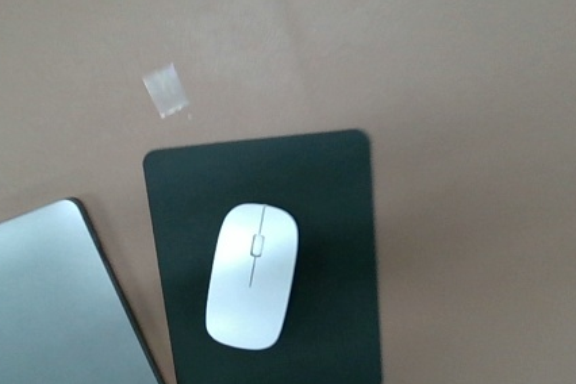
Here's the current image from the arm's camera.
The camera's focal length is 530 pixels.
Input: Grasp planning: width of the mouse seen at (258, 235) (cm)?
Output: roughly 6 centimeters
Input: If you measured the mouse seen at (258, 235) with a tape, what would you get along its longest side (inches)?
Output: roughly 4 inches
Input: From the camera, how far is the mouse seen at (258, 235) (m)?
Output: roughly 0.38 meters
